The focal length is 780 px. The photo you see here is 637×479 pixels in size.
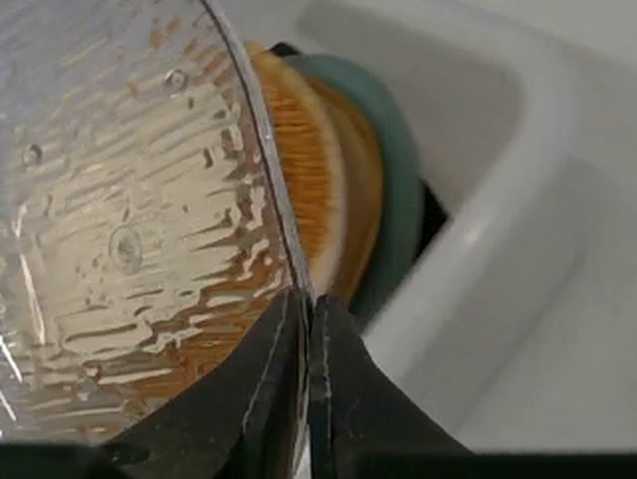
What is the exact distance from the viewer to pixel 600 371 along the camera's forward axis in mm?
337

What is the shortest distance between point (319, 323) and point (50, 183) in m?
0.106

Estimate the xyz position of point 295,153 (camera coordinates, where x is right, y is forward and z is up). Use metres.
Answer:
(-0.010, 0.347, 0.039)

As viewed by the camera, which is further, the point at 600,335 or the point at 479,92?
the point at 600,335

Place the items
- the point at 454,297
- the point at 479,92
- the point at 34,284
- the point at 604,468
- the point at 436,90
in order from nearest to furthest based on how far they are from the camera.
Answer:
the point at 604,468, the point at 34,284, the point at 454,297, the point at 479,92, the point at 436,90

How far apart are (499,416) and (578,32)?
209mm

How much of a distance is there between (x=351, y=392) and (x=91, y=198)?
0.405 feet

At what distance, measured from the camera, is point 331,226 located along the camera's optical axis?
0.294 m

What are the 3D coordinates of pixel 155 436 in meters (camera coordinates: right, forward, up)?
(-0.017, 0.082, -0.021)

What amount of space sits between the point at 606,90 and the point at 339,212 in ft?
0.587

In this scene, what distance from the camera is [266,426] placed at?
88mm

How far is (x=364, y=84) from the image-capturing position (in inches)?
14.46

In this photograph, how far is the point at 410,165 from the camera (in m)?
0.347

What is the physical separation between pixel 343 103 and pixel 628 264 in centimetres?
14.9

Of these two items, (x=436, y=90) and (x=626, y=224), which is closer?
(x=436, y=90)

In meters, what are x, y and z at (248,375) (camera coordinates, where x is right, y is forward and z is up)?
(-0.009, 0.102, -0.018)

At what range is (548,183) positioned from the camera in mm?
255

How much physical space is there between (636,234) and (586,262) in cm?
2.5

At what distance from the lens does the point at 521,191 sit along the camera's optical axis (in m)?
0.254

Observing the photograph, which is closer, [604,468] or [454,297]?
[604,468]

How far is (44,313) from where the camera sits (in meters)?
0.200

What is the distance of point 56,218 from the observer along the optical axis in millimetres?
201

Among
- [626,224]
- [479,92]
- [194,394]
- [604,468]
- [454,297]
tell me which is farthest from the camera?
[626,224]
